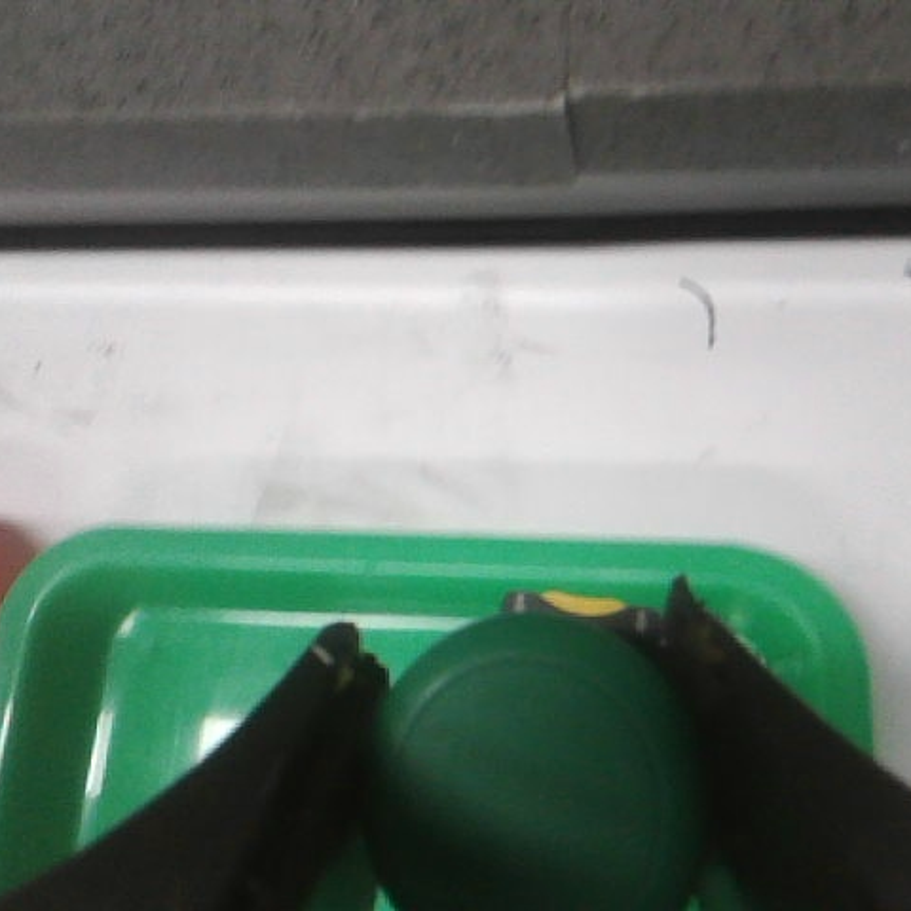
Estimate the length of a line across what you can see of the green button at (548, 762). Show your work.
True span ≈ 3.1 cm
Opposite edges: (372, 762), (695, 762)
Span in pixels = 695 - 372 = 323 px
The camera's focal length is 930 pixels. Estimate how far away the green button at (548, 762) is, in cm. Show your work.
Depth = focal length × true span / span in pixels = 930 × 3.1 / 323 = 8.9 cm
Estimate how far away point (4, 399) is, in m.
0.35
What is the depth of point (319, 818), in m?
0.09
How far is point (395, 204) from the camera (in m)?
0.32
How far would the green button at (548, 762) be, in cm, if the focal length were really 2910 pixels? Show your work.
Depth = focal length × true span / span in pixels = 2910 × 3.1 / 323 = 27.9 cm
